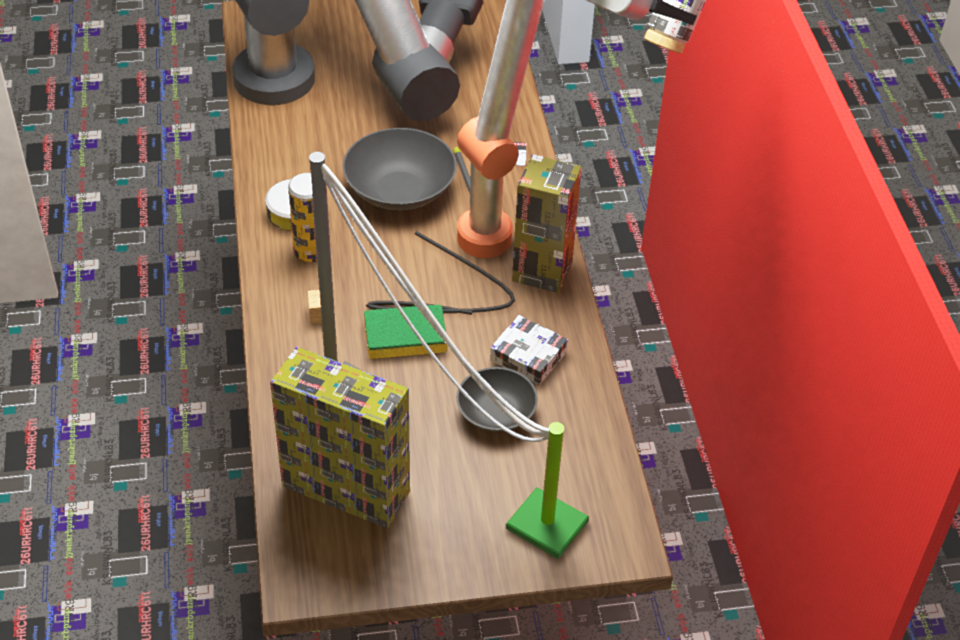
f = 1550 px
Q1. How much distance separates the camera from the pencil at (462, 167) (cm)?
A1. 241

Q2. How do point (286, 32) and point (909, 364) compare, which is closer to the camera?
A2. point (909, 364)

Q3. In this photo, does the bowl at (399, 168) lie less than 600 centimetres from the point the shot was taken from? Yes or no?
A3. Yes.

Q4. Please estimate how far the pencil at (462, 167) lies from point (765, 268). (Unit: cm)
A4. 51

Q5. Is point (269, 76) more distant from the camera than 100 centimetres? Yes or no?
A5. Yes.

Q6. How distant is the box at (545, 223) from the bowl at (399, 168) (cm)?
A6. 35

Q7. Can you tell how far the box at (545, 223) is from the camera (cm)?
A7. 215

